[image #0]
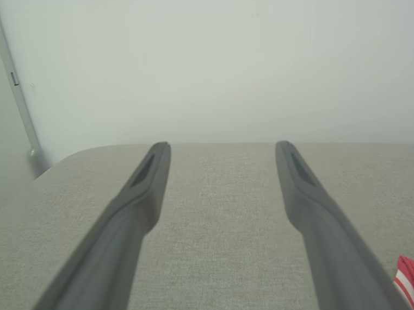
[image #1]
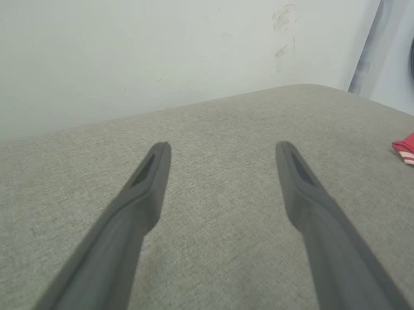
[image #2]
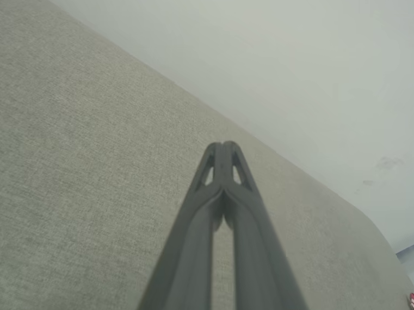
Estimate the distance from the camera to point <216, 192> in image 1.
About 22.0 centimeters.

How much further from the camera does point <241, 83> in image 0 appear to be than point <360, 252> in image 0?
About 61.5 centimeters.

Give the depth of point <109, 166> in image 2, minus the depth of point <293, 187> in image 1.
16.1 centimeters.

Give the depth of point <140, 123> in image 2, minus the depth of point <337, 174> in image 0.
-10.0 centimeters.

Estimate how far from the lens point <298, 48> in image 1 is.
About 73.5 centimeters.

